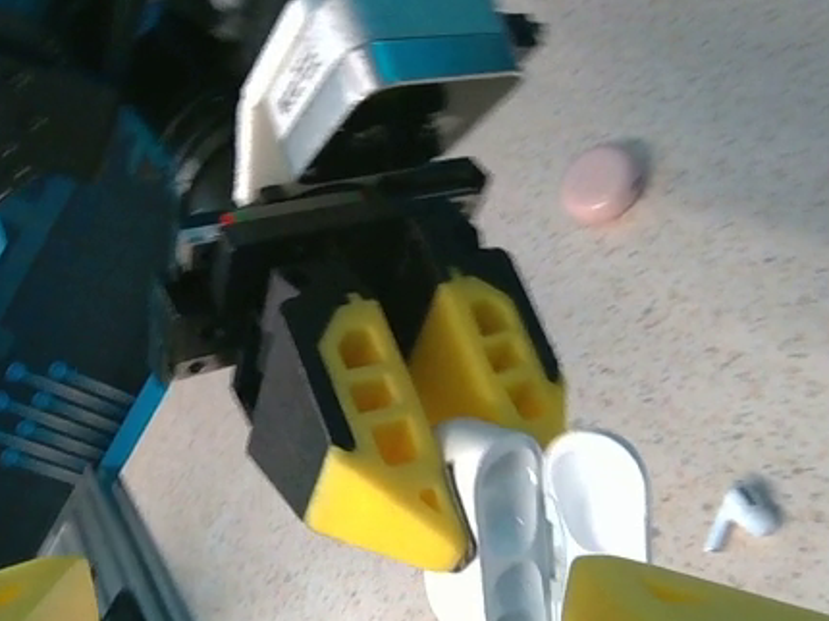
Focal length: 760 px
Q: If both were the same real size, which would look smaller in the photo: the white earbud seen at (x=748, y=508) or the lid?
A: the white earbud
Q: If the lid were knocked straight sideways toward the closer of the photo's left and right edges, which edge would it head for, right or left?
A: right
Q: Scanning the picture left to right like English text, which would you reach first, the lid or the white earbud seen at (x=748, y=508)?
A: the lid
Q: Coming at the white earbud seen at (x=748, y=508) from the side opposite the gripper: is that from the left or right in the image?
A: right
